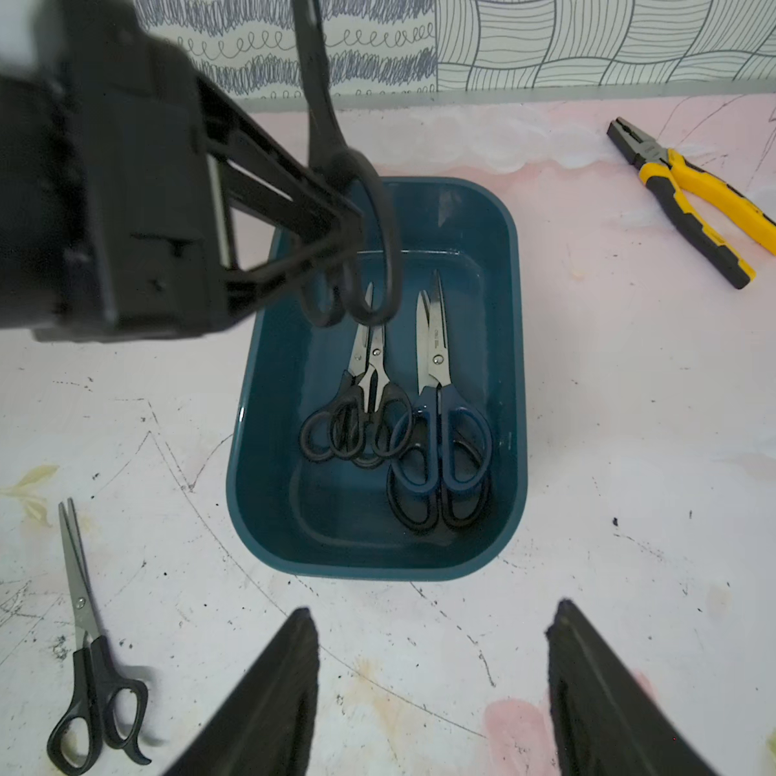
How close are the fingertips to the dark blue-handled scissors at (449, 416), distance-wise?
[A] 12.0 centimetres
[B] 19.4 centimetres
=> [B]
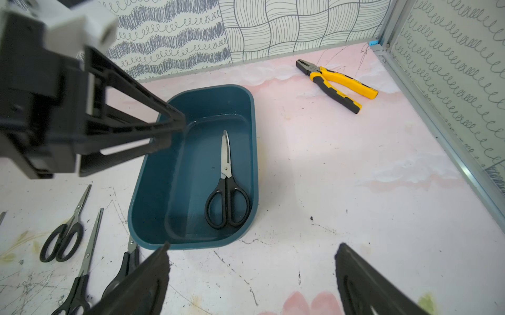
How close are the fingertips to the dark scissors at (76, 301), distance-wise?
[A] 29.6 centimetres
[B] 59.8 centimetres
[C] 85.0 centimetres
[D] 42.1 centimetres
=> [A]
